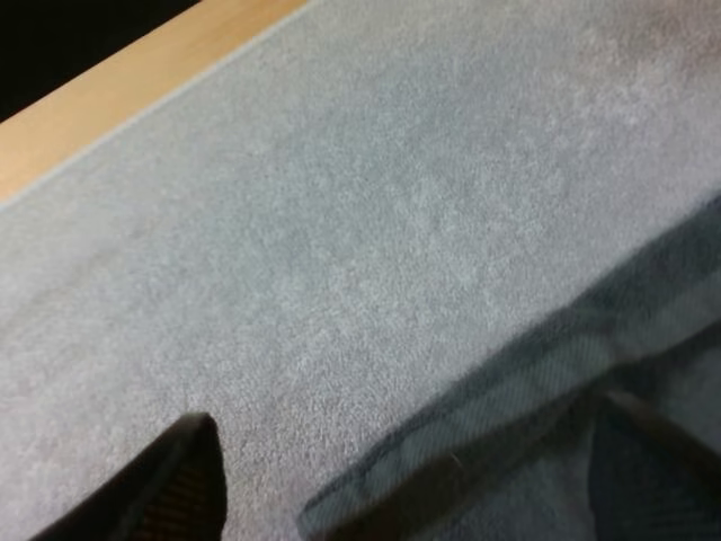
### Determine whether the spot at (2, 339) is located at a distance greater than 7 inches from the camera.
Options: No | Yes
Yes

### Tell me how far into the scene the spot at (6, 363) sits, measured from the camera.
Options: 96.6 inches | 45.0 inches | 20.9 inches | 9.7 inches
9.7 inches

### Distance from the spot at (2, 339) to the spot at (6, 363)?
0.4 inches

